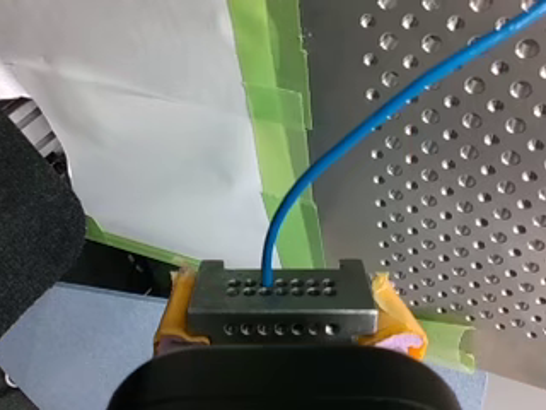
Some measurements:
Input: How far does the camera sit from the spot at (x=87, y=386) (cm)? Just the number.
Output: 67.1
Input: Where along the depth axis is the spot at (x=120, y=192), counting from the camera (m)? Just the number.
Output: 0.498
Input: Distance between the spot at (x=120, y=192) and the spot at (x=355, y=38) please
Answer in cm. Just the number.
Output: 31.6
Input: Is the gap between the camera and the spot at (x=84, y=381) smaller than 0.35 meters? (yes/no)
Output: no
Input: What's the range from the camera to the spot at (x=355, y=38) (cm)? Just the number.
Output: 25.5
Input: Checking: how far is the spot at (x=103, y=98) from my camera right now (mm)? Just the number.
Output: 413
